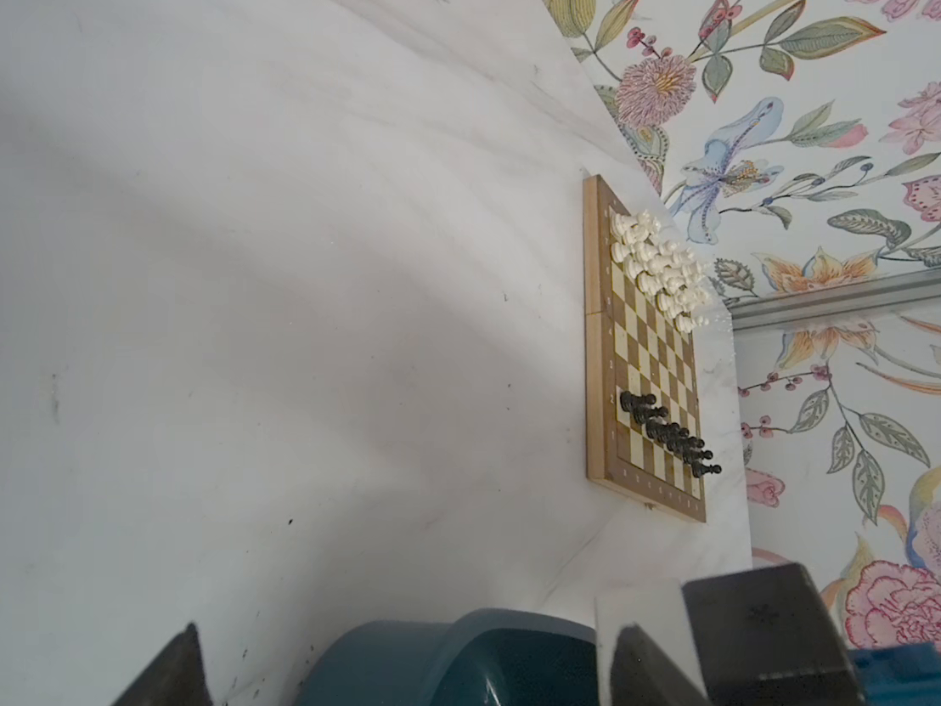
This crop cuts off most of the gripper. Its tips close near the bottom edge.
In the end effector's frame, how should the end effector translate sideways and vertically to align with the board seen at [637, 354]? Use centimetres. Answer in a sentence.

You'd move 19.7 centimeters right and 14.1 centimeters down.

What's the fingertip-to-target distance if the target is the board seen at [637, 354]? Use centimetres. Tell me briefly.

Something like 43.9 centimeters.

